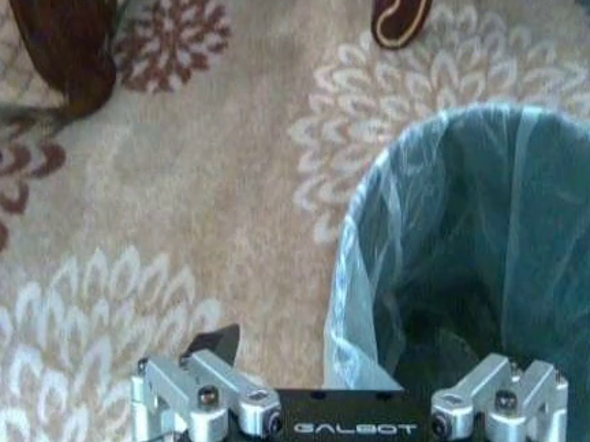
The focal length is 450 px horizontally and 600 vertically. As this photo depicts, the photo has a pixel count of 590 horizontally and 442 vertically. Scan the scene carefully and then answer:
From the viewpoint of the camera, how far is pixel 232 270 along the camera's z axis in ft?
1.777

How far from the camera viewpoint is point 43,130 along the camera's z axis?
0.712 metres

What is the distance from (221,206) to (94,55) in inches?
12.30

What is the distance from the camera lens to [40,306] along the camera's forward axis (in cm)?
55.8

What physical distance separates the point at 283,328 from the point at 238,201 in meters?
0.155

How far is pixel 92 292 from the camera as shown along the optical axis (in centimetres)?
55.7

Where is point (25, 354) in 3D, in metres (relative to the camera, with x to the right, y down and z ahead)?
(-0.308, 0.114, 0.530)

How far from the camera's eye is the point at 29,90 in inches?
27.77

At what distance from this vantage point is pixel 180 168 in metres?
0.633

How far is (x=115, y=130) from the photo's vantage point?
689mm

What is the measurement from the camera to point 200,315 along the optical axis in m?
0.520

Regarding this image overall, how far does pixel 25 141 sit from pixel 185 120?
254 millimetres

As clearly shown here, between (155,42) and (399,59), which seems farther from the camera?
(155,42)

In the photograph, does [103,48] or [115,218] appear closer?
[115,218]

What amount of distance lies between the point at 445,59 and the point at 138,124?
0.478 meters

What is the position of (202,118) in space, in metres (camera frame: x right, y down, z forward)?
(-0.138, -0.118, 0.676)

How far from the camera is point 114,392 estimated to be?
0.494 metres

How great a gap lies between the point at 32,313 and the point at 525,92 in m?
0.684

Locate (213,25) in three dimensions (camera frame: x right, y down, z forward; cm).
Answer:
(-14.3, -26.1, 78.4)

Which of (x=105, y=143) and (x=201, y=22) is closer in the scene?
(x=105, y=143)

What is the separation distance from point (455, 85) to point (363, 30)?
0.173 metres
